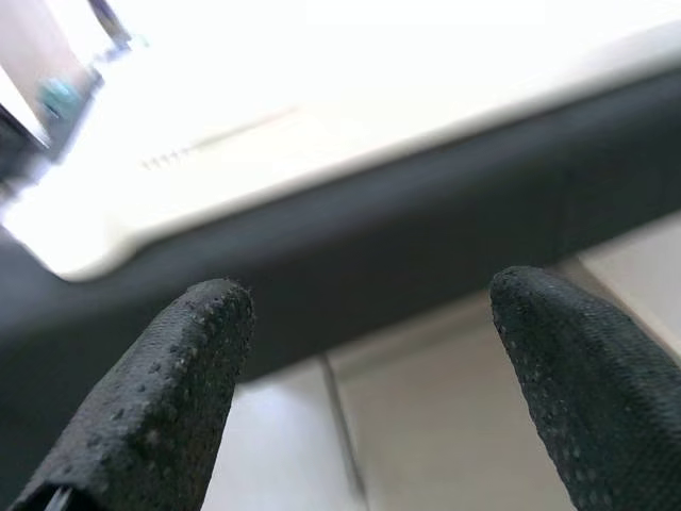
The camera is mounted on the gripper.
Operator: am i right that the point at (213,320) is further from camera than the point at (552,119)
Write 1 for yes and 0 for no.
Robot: 0
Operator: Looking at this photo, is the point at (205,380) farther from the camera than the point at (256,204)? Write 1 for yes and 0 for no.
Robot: 0
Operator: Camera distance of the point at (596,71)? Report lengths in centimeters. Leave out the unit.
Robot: 24.9
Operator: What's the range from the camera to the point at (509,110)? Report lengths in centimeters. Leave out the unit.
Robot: 24.6
